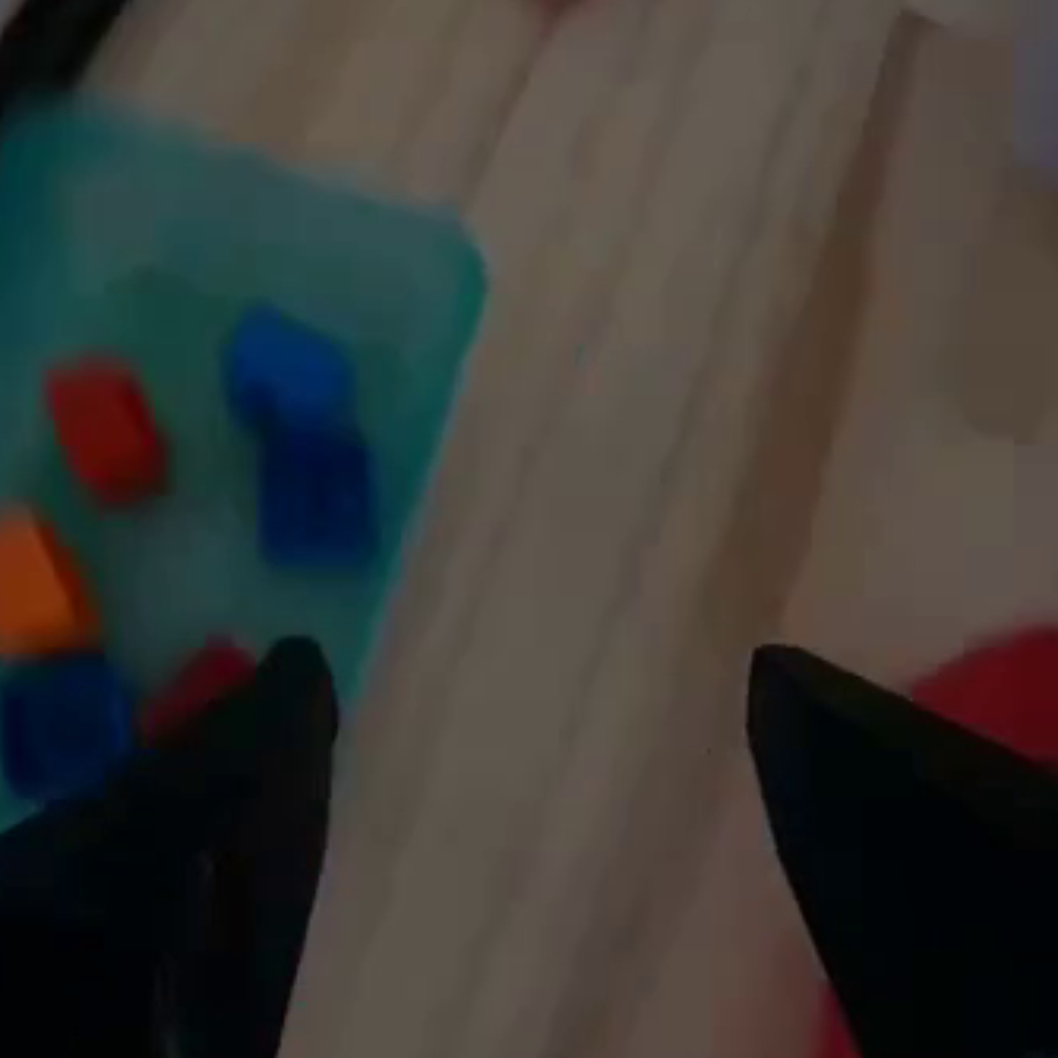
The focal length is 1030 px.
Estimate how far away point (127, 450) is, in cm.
26.9
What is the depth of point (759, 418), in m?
0.330
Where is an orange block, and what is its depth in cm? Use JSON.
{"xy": [20, 576], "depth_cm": 25.6}
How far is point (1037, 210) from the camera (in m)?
0.363
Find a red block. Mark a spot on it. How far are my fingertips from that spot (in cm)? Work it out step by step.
Where the fingertips would meet: pixel (560, 696), depth ≈ 11.0 cm
Red block: pixel (112, 440), depth ≈ 26.8 cm
Forward = object depth - fingertip depth = 26.8 - 11.0 = 15.8 cm
Right of the fingertips ≈ -10.3 cm
Down from the fingertips ≈ -3.9 cm
Straight-line distance = √(forward² + right² + down²) = √(15.8² + (-10.3)² + (-3.9)²) = 19.3 cm
